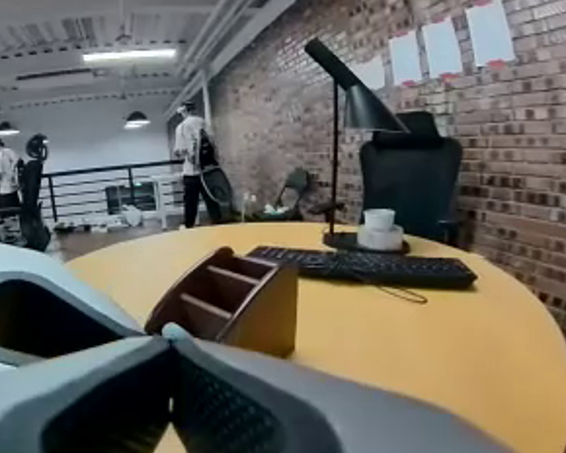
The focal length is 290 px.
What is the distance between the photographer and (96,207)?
416.6 centimetres

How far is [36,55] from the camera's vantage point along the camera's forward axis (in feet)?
9.69

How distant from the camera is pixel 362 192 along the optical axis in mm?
2370

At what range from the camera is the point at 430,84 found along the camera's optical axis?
1.64 metres

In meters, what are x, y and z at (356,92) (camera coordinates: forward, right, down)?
(0.687, 0.187, -0.308)

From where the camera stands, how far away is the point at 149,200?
14.717ft

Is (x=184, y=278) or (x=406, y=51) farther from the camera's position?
(x=406, y=51)

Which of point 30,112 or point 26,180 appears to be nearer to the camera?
point 26,180

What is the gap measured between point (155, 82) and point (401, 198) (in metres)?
4.50

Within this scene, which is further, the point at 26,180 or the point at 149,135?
the point at 149,135

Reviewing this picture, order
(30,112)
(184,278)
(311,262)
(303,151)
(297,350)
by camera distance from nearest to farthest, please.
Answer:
(184,278)
(297,350)
(311,262)
(303,151)
(30,112)

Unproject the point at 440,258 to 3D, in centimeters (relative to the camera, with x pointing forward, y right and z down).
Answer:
(61.9, 32.2, 6.8)

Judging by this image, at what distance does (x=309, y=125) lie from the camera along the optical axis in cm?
274.1

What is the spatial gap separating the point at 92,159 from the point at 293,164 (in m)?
3.46

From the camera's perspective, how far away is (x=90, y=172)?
4068 millimetres

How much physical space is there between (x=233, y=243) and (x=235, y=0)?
2958mm

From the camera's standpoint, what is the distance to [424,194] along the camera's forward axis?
4.852 feet

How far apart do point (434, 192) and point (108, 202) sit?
4475 mm

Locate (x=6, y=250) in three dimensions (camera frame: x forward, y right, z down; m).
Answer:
(0.113, -0.146, 0.018)

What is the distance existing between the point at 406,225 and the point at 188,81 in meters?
4.53

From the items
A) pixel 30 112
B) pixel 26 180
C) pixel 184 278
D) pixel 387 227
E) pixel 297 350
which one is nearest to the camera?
pixel 184 278

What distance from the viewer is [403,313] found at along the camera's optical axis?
470mm

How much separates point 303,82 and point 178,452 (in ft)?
9.52
